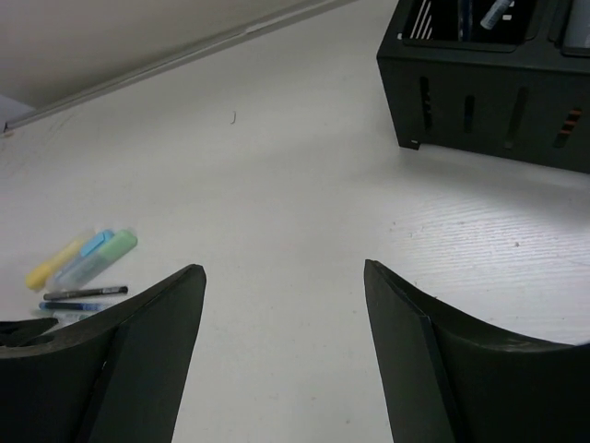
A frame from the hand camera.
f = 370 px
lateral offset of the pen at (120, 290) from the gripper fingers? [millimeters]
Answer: Left by 207 millimeters
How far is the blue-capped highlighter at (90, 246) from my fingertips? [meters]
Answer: Approximately 0.405 meters
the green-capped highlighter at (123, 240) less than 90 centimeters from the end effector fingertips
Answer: Yes
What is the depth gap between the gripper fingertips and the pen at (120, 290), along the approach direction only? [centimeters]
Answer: Approximately 13.9 centimeters
